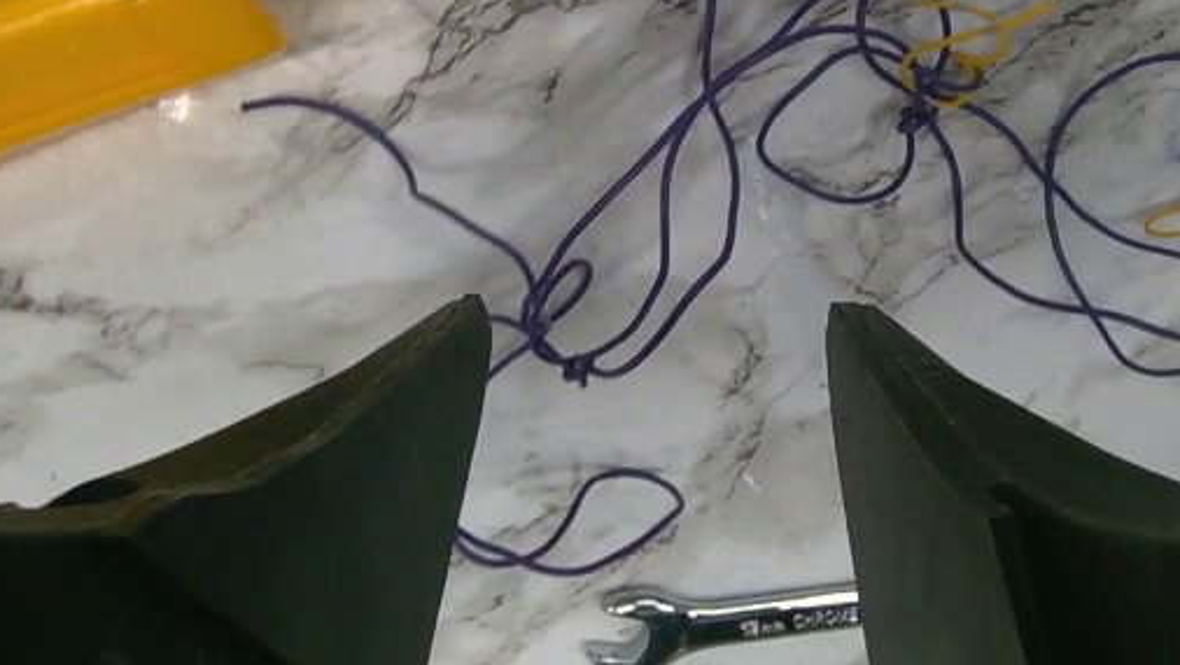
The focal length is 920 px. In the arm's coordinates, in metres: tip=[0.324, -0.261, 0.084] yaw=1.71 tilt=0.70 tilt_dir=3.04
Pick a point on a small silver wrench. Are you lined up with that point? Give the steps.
Small silver wrench: at (679, 626)
Going straight down, the gripper lands at: (621, 236)
Offset right in the picture ≈ 0.012 m
Offset up in the picture ≈ -0.107 m
Picture right, in the arm's axes = (cos(yaw), sin(yaw)) = (cos(1.71), sin(1.71)) = (-0.139, 0.990)
Picture up, in the arm's axes = (-sin(yaw), cos(yaw)) = (-0.990, -0.139)
Move = offset right · picture right + offset up · picture up = 0.012 · (-0.139, 0.990) + (-0.107) · (-0.990, -0.139) = (0.104, 0.027) m
Goal = tip + move = (0.324, -0.261) + (0.104, 0.027) = (0.428, -0.234) m
Distance to move = √(0.104² + 0.027²) = 0.107 m
Lined up (within 0.02 m)? 0.107 ≥ 0.02, so no
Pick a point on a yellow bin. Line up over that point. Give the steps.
Yellow bin: at (99, 1)
Going straight down, the gripper lands at: (621, 236)
Offset right in the picture ≈ -0.087 m
Offset up in the picture ≈ 0.053 m
Picture right, in the arm's axes = (cos(yaw), sin(yaw)) = (cos(1.71), sin(1.71)) = (-0.139, 0.990)
Picture up, in the arm's axes = (-sin(yaw), cos(yaw)) = (-0.990, -0.139)
Move = offset right · picture right + offset up · picture up = -0.087 · (-0.139, 0.990) + 0.053 · (-0.990, -0.139) = (-0.040, -0.093) m
Goal = tip + move = (0.324, -0.261) + (-0.040, -0.093) = (0.284, -0.354) m
Distance to move = √((-0.040)² + (-0.093)²) = 0.101 m
Lined up before the move (within 0.02 m)? 0.101 ≥ 0.02, so no
